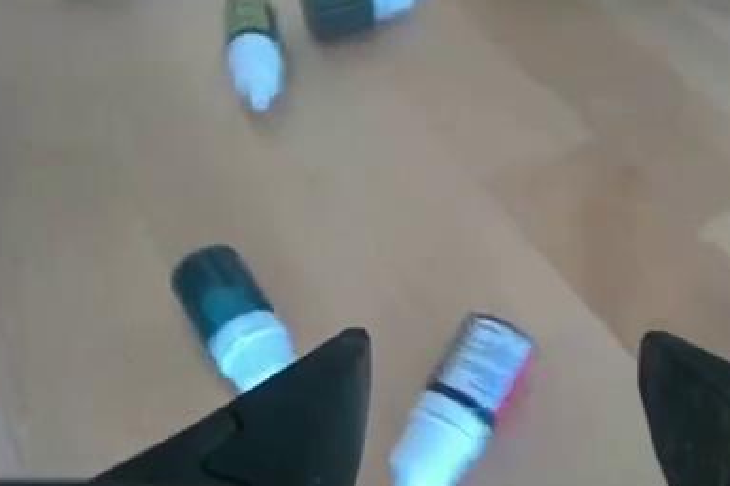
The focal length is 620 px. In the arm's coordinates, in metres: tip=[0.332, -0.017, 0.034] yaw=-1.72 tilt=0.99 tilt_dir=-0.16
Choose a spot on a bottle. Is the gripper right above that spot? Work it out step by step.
Bottle: at (483, 367)
Going straight down, the gripper lands at: (494, 457)
Gap right in the image ≈ -0.003 m
Gap up in the image ≈ 0.016 m
Image right, in the arm's axes = (cos(yaw), sin(yaw)) = (cos(-1.72), sin(-1.72)) = (-0.149, -0.989)
Image up, in the arm's axes = (-sin(yaw), cos(yaw)) = (0.989, -0.149)
Move = gap right × image right + gap up × image up = -0.003 × (-0.149, -0.989) + 0.016 × (0.989, -0.149) = (0.016, 0.001) m
New position = tip + move = (0.332, -0.017) + (0.016, 0.001) = (0.348, -0.016) m
Length of the move = √(0.016² + 0.001²) = 0.016 m
Lined up (within 0.02 m)? 0.016 < 0.02, so yes
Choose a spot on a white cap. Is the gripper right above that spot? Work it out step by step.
White cap: at (256, 59)
Going straight down, the gripper lands at: (494, 457)
Gap right in the image ≈ -0.075 m
Gap up in the image ≈ 0.123 m
Image right, in the arm's axes = (cos(yaw), sin(yaw)) = (cos(-1.72), sin(-1.72)) = (-0.149, -0.989)
Image up, in the arm's axes = (-sin(yaw), cos(yaw)) = (0.989, -0.149)
Move = gap right × image right + gap up × image up = -0.075 × (-0.149, -0.989) + 0.123 × (0.989, -0.149) = (0.133, 0.056) m
New position = tip + move = (0.332, -0.017) + (0.133, 0.056) = (0.465, 0.039) m
Length of the move = √(0.133² + 0.056²) = 0.144 m
Lined up (within 0.02 m)? 0.144 ≥ 0.02, so no
